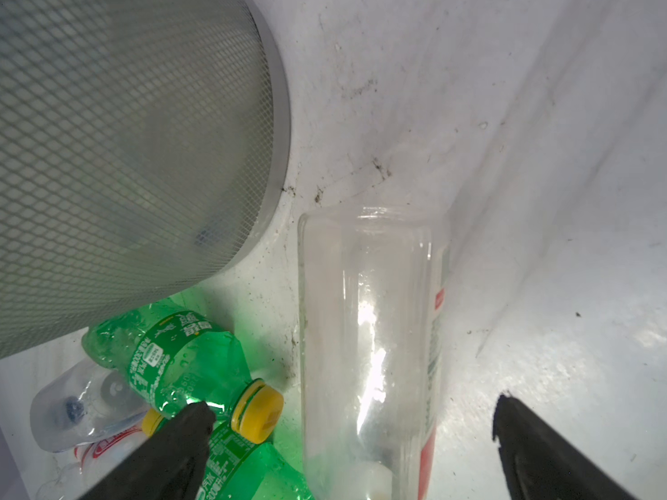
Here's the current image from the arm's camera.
the spot at pixel (286, 355) depth (from camera) (cm) = 22.3
measured depth of the spot at pixel (29, 149) (cm) = 9.1
the spot at pixel (71, 35)-to-spot at pixel (167, 201) depth gap (cm) = 4.1
